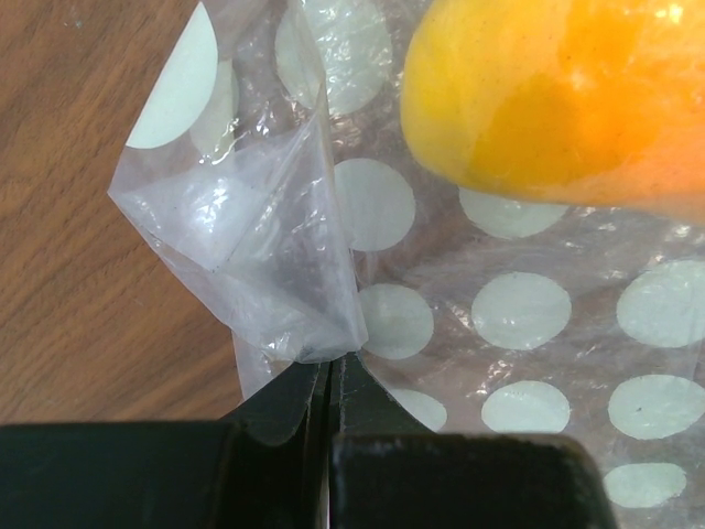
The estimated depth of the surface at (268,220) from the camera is 0.127m.
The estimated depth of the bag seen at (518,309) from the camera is 0.131m.
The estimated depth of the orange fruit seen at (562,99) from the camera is 0.084m.
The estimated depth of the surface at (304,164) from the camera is 0.119m.
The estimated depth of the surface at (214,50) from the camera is 0.109m.
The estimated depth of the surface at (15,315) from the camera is 0.174m.
